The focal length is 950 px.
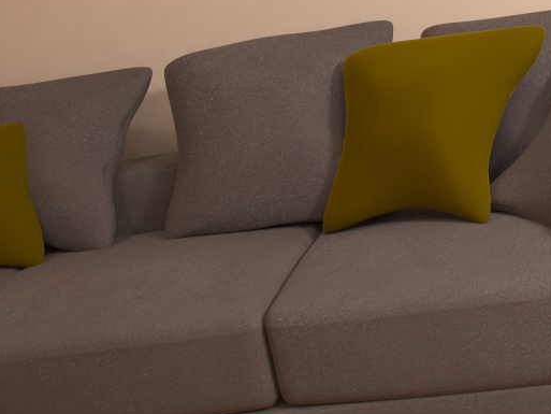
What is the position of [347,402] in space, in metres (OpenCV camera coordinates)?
(0.17, 0.46, 2.24)

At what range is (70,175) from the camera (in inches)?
126

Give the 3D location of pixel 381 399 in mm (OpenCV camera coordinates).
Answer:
(246, 445, 2204)

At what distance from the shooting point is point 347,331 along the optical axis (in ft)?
7.09

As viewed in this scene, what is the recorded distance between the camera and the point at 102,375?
2335 millimetres

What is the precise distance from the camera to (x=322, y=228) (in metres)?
2.94

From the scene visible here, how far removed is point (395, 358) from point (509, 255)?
1.17 ft

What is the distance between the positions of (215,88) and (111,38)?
851mm

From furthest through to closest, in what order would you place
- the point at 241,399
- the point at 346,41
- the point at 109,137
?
the point at 109,137
the point at 346,41
the point at 241,399

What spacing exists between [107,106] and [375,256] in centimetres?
129

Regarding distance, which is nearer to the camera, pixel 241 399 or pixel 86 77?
pixel 241 399

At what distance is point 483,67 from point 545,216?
17.7 inches

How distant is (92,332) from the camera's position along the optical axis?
92.1 inches

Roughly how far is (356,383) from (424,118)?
0.73 metres

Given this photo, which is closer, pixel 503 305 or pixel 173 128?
pixel 503 305

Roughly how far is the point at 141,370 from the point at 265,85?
3.30 feet

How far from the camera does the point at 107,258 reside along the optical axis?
2.92 m

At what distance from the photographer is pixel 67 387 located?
7.77ft

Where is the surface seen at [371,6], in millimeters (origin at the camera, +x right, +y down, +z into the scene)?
(342, -718, 3388)

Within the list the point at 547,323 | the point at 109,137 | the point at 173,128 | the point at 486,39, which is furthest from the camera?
the point at 173,128

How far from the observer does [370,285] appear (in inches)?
87.1

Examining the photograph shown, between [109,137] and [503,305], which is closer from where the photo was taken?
[503,305]

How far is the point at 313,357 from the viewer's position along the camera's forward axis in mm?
2200
